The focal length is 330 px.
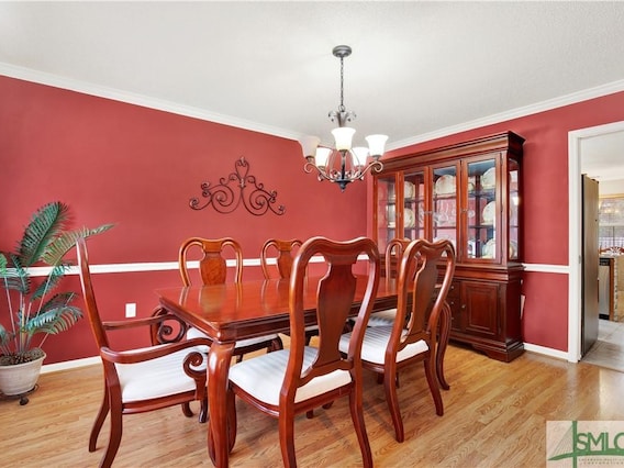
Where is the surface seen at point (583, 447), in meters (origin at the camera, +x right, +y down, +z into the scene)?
(1.39, 1.09, 1.72)

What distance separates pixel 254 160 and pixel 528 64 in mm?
2513

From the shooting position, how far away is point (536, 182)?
3.12m

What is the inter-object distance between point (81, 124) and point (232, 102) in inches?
48.5

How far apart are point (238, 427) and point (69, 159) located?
7.80 ft

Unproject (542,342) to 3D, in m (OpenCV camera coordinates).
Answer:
(2.10, 0.99, 3.07)

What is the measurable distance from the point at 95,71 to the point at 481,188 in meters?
3.40

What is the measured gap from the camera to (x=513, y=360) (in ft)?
9.48

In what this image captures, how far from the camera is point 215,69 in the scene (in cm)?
245

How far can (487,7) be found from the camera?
1792 mm

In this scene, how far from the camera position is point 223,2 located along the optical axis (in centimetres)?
175

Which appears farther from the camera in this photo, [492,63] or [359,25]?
[492,63]

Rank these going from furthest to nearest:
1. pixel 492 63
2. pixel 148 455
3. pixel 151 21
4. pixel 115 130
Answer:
pixel 115 130
pixel 492 63
pixel 151 21
pixel 148 455

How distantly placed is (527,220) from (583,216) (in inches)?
16.4

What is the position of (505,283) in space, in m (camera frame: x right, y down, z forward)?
(1.68, 0.43, 2.91)

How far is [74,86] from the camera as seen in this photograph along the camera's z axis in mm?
2614

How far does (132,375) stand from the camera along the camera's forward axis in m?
1.47

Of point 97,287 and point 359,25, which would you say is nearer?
point 359,25

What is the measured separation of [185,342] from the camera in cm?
140

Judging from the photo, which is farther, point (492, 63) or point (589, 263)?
point (589, 263)

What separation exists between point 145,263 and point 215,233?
0.70 m

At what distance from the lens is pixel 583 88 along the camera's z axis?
276 cm

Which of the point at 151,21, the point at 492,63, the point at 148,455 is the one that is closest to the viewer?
the point at 148,455
